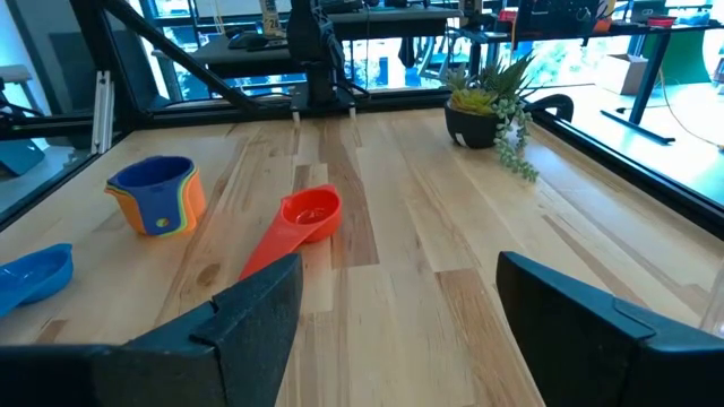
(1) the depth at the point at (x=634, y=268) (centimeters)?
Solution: 31.2
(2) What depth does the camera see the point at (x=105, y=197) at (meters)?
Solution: 0.462
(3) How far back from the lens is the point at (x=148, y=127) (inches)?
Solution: 27.4
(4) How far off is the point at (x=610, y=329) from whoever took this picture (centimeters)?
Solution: 6.3
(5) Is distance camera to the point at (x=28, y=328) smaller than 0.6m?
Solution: Yes
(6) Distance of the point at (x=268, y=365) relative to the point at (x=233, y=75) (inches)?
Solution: 42.9
